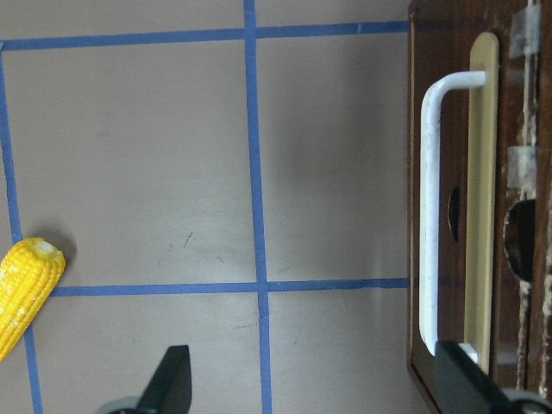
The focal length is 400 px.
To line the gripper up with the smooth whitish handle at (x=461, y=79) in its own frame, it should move 8.4 cm to the right and 11.9 cm up.
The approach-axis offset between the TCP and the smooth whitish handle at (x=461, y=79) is 6.6 cm.
